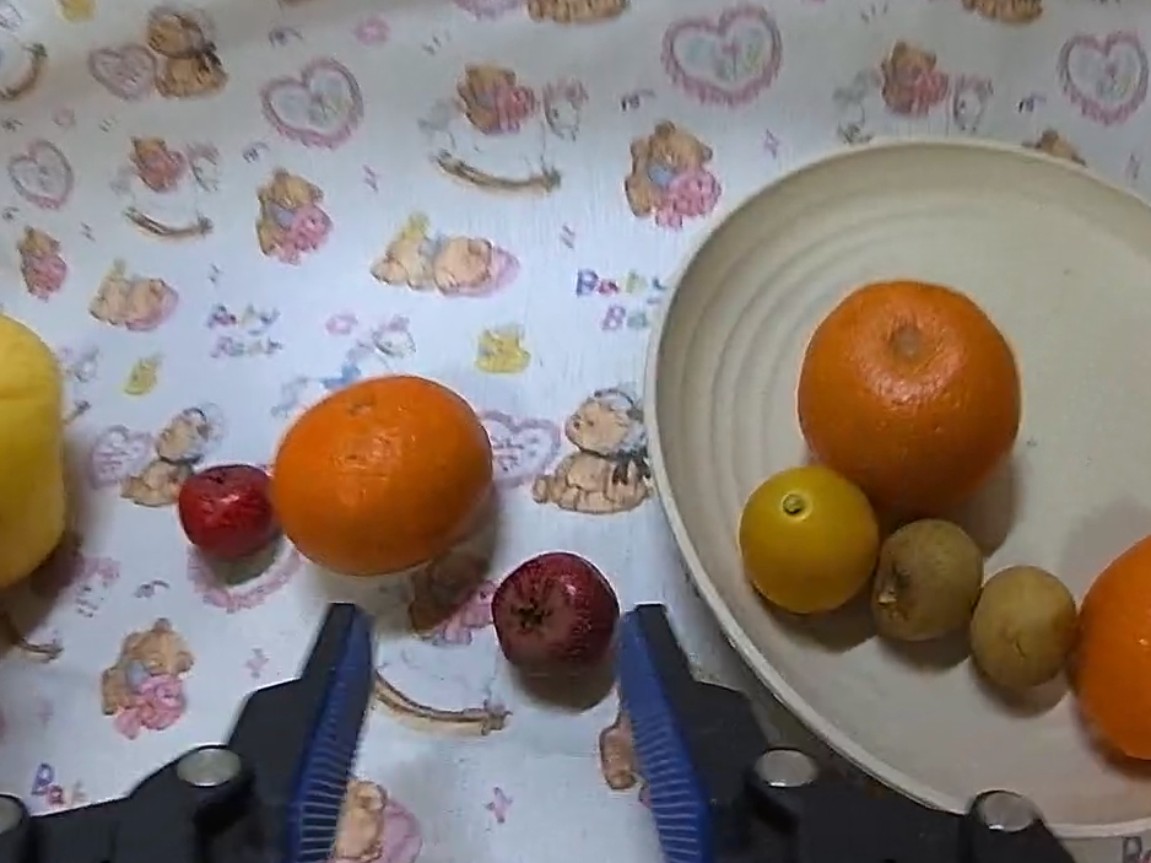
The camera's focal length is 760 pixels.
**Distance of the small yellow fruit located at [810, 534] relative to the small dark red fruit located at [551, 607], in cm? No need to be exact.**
5 centimetres

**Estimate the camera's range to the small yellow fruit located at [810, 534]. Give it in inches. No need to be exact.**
5 inches

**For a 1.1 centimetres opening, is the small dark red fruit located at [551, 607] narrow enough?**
no

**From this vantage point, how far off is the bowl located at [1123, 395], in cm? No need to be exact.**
15 centimetres

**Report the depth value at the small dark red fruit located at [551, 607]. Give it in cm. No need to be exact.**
14 centimetres

